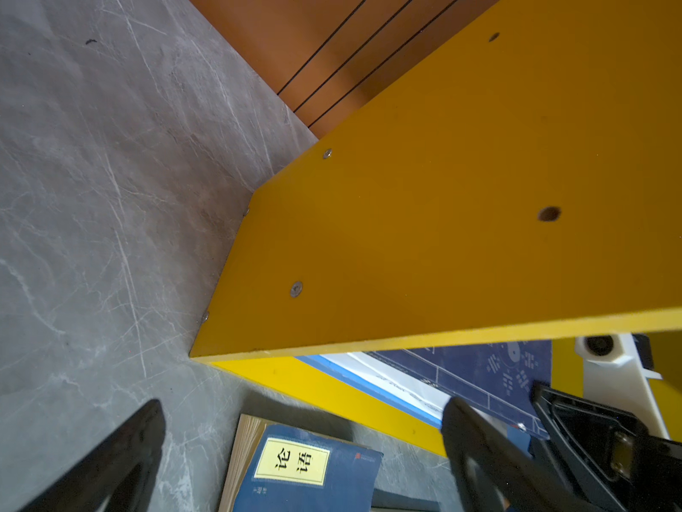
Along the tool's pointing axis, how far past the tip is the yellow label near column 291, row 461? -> 10.5 centimetres.
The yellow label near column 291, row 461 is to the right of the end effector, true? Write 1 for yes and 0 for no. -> 0
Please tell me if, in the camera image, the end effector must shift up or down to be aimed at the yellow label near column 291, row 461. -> Down.
